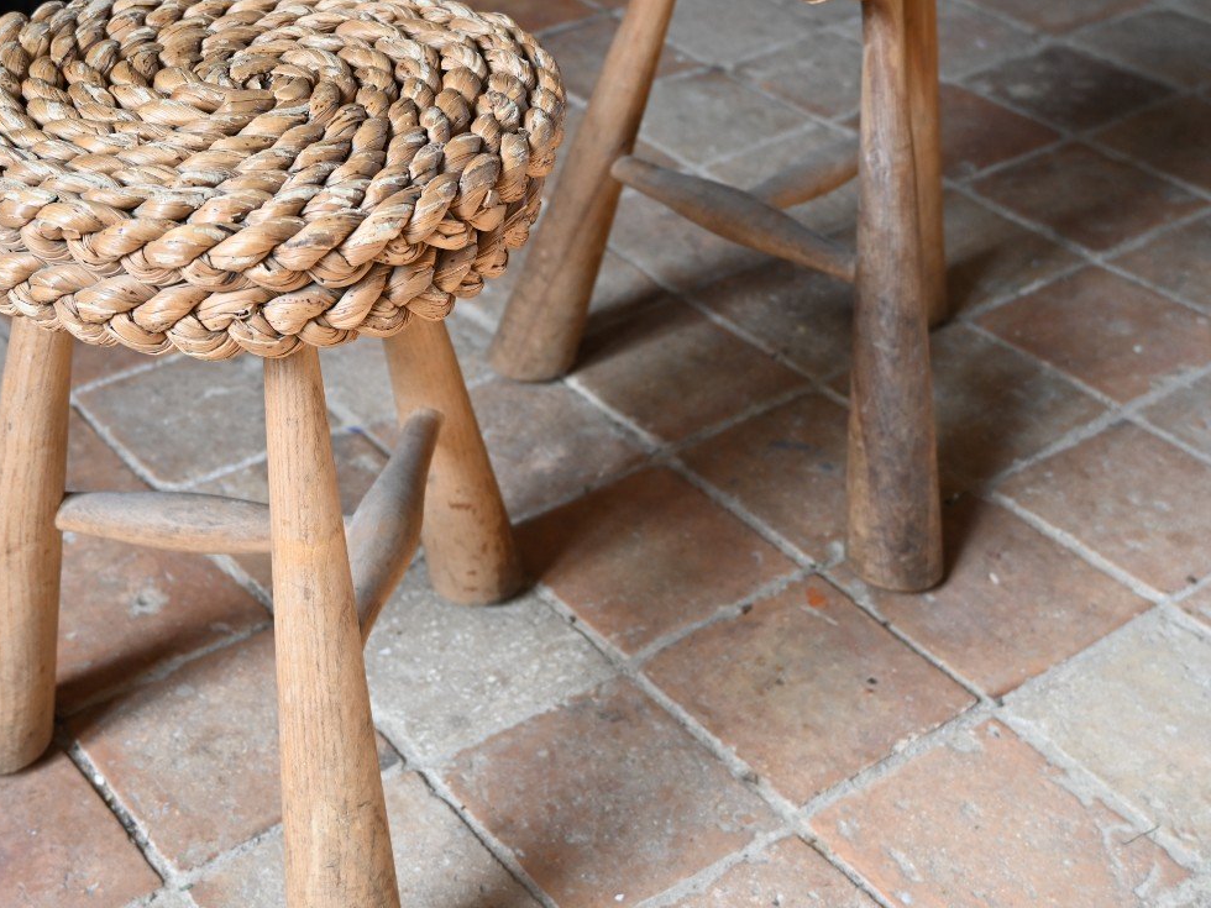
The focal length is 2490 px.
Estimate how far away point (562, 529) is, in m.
1.75
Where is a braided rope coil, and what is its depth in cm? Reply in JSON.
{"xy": [230, 163], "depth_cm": 126.6}
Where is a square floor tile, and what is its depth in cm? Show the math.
Pixel: (806, 687)
Opposite edges: (646, 667), (964, 708)
Span in the image = √((964 - 646)² + (708 - 667)²) = 321 px
Physical span ≈ 20.9 cm
Distance = focal length · physical span / span in the image = 2490 · 20.9 / 321 = 162.1 cm
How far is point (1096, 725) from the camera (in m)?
1.60
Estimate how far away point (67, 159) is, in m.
1.28
